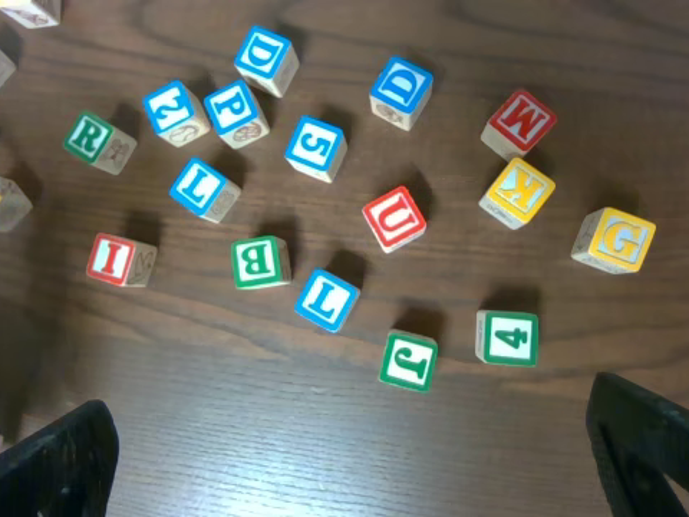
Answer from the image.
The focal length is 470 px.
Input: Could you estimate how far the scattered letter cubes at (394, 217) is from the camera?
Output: 288 mm
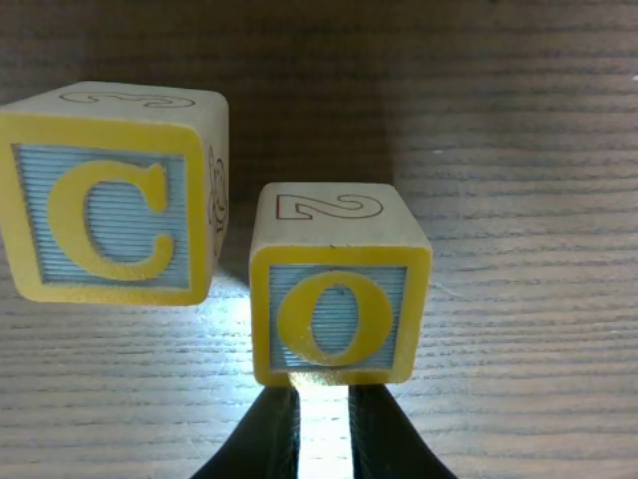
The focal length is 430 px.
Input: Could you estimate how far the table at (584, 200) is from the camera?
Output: 101 mm
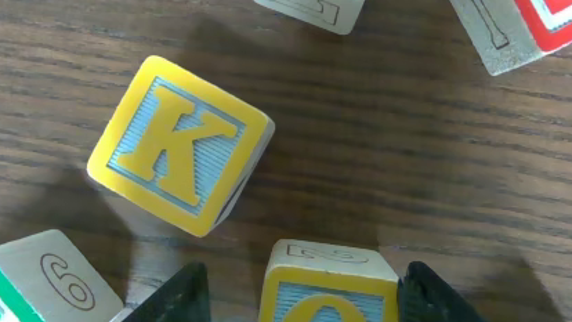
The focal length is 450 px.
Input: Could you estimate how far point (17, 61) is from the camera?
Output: 129 mm
